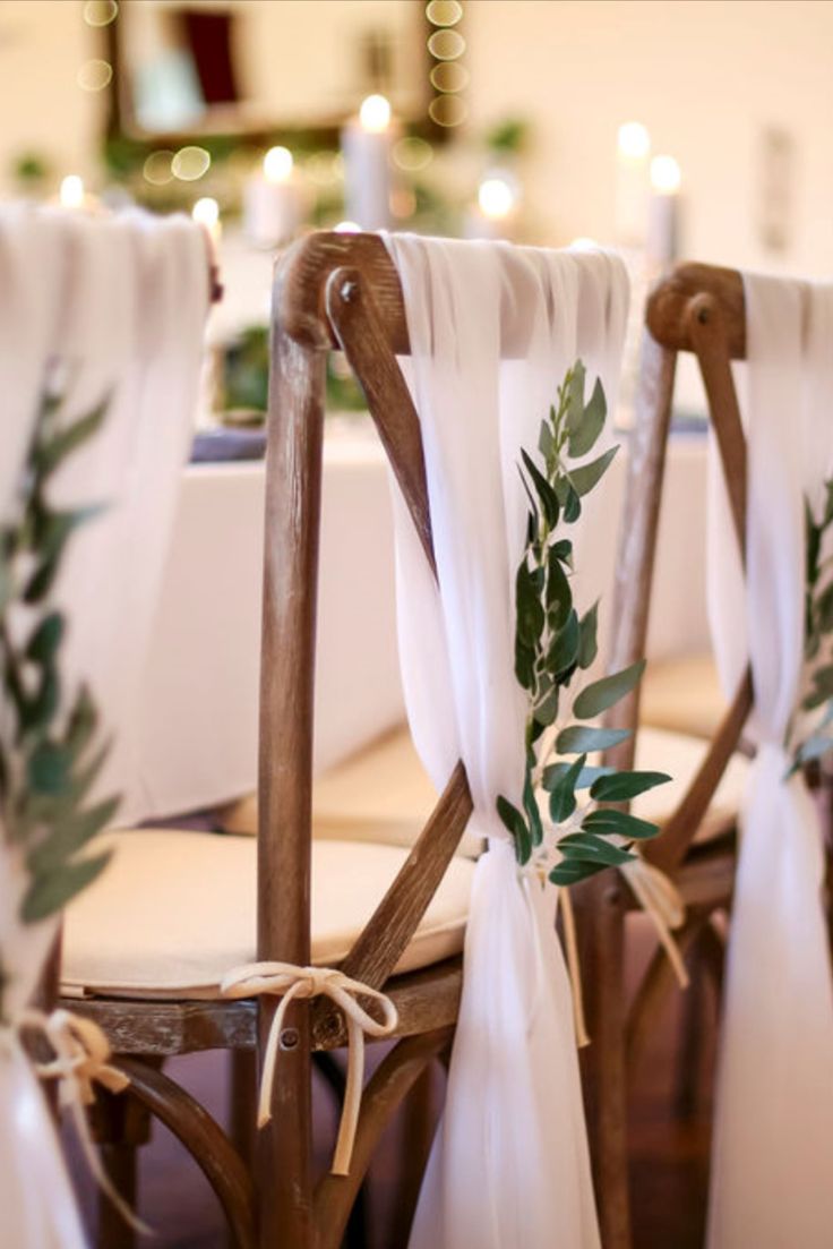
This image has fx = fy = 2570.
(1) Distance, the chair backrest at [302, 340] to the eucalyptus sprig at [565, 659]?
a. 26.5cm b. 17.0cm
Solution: a. 26.5cm
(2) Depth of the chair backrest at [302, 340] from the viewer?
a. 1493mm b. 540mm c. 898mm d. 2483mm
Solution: a. 1493mm
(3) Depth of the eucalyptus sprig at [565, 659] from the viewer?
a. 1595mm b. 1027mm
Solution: a. 1595mm
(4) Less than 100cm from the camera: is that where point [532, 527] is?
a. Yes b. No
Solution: b. No
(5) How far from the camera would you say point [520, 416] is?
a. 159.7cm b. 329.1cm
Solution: a. 159.7cm
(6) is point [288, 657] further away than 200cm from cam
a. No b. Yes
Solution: a. No
